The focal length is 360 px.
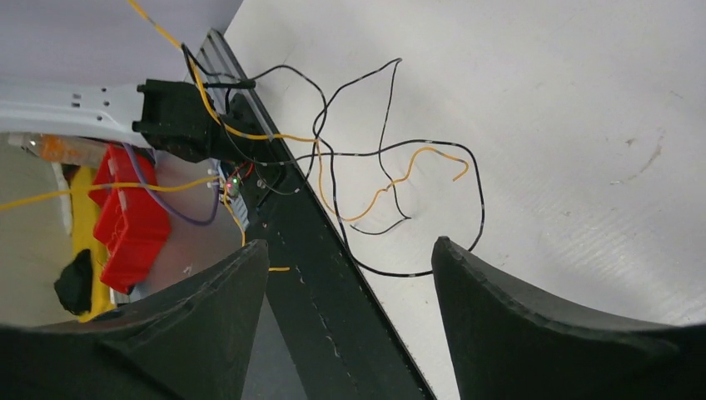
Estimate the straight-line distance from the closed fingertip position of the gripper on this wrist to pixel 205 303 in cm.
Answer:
7.2

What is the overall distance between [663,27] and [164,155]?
0.77 metres

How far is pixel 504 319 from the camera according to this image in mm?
80

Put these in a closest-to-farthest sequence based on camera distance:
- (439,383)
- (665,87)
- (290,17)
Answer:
(665,87) → (439,383) → (290,17)

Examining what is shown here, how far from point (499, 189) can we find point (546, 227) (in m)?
0.05

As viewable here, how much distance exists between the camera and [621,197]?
236 mm

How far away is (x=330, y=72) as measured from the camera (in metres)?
0.44

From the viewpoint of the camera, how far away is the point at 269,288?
44.7 cm

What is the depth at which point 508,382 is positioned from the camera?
79 mm

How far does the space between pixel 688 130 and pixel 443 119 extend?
17.0cm

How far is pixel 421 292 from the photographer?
317 mm

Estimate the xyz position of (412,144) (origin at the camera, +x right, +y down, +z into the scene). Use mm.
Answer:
(57, -57, 348)

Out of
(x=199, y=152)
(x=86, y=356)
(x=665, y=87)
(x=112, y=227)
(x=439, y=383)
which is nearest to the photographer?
(x=86, y=356)

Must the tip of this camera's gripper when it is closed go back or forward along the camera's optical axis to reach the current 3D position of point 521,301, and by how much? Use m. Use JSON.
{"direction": "back", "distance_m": 0.067}

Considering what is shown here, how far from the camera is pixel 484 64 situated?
12.34 inches

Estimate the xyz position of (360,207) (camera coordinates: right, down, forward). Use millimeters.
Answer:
(7, 4, 377)

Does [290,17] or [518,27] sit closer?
[518,27]

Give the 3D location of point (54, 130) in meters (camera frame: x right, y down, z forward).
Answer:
(-0.342, -0.083, 0.406)

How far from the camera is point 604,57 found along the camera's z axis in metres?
0.26

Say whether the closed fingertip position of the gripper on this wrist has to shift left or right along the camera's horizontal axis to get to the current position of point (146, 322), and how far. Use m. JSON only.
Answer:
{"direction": "left", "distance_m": 0.038}

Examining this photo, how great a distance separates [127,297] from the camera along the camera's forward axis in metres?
0.73

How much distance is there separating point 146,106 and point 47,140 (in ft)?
1.38

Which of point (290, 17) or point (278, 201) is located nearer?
point (278, 201)

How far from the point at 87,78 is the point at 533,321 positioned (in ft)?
2.73

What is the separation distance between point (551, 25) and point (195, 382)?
33.2 cm

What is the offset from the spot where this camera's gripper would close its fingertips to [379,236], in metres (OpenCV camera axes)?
(0.027, 0.015, 0.207)

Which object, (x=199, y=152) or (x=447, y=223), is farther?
(x=199, y=152)
